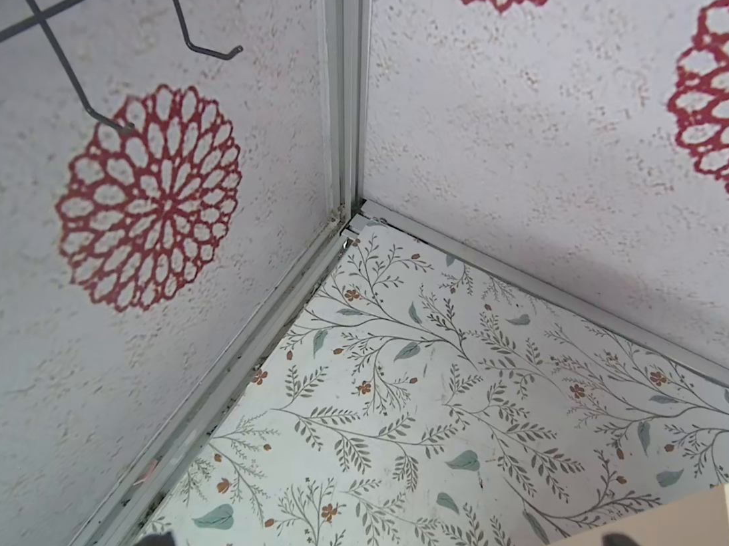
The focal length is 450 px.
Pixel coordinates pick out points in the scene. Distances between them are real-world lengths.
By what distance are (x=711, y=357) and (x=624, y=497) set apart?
0.217 meters

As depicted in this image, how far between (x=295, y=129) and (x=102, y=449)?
34.0 cm

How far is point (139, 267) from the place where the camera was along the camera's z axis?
365 millimetres

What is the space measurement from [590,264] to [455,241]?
163 millimetres

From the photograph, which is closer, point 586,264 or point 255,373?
point 255,373

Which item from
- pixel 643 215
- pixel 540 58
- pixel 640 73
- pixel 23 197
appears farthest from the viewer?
pixel 643 215

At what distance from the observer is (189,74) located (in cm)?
33.6

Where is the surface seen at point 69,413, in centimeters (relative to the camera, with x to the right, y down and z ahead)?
(-23.0, 10.5, 35.8)

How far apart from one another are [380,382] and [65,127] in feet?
1.042

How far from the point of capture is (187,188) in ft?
1.240

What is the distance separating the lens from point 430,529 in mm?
375

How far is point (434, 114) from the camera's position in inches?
19.27

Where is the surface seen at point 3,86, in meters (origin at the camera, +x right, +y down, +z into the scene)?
(-0.178, -0.086, 0.239)

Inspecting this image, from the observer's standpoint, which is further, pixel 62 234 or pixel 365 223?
pixel 365 223

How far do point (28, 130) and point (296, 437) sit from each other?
0.296 meters

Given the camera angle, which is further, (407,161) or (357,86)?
(407,161)

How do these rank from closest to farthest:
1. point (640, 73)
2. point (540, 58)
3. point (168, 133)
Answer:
point (168, 133) → point (640, 73) → point (540, 58)

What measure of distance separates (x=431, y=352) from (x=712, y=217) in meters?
0.291

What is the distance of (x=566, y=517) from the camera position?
1.249 feet

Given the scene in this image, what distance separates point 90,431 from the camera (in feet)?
1.264

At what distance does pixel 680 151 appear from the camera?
1.248 feet

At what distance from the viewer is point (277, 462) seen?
40.7 centimetres

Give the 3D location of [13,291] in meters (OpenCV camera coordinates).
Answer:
(-0.211, 0.012, 0.283)
